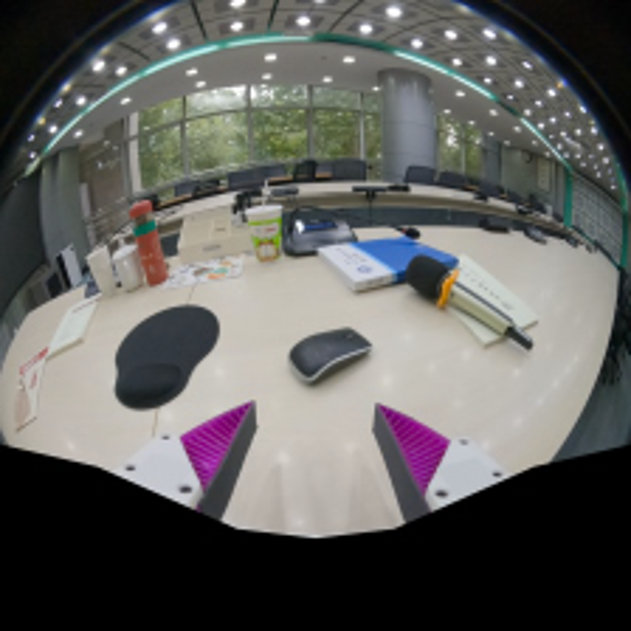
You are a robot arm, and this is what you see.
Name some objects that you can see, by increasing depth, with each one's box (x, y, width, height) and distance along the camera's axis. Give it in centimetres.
black computer mouse: [290, 327, 82, 56]; 29.4 cm
black mouse pad: [115, 307, 105, 101]; 31.8 cm
black microphone: [406, 254, 126, 95]; 38.9 cm
blue and white book: [318, 237, 141, 56]; 49.6 cm
red bottle: [130, 200, 39, 85]; 50.5 cm
green and white cup: [245, 206, 37, 56]; 51.9 cm
black office chair: [293, 161, 25, 22]; 264.1 cm
black office chair: [332, 158, 34, 22]; 280.0 cm
black office chair: [479, 180, 25, 17]; 281.5 cm
black office chair: [403, 166, 34, 20]; 294.9 cm
black office chair: [437, 172, 28, 17]; 327.6 cm
black office chair: [175, 180, 25, 17]; 365.7 cm

